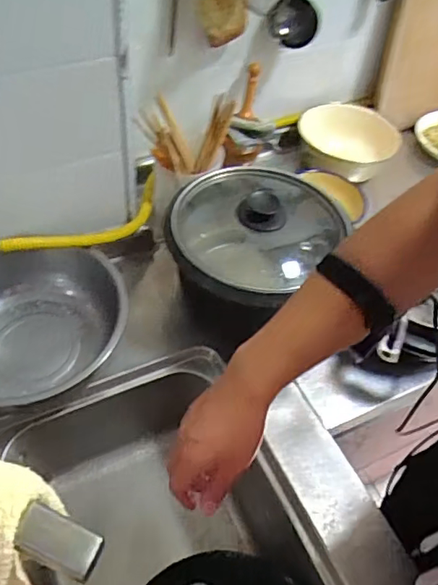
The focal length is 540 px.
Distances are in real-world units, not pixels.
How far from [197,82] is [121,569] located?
2.634ft

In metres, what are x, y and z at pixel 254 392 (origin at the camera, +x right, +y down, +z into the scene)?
(0.031, 0.087, 0.486)

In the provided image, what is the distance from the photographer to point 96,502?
0.856m

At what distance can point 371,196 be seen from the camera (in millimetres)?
1102

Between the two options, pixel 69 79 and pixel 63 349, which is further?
pixel 63 349

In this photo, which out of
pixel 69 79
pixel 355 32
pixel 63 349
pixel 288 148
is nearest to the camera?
pixel 69 79

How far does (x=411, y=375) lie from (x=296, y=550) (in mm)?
296

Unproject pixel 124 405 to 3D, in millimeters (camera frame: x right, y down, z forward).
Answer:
(-143, 168, 812)

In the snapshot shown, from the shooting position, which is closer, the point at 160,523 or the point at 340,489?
the point at 340,489

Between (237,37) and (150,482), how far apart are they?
746mm

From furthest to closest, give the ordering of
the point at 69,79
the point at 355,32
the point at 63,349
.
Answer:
the point at 355,32
the point at 63,349
the point at 69,79

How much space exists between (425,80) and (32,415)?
1.008 meters

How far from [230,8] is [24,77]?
1.134 feet

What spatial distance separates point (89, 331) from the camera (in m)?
0.854

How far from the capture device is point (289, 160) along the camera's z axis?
3.654 feet

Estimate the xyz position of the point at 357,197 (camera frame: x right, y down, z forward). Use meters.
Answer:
(0.278, -0.194, 1.096)

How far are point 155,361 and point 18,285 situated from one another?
0.799 feet

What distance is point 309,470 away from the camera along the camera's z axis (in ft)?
2.401

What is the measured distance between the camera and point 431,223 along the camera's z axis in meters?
0.441

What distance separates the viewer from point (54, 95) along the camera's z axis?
2.217 ft

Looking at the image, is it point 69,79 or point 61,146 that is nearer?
point 69,79

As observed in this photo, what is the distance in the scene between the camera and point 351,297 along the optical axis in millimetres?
468

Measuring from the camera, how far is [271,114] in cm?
108.4
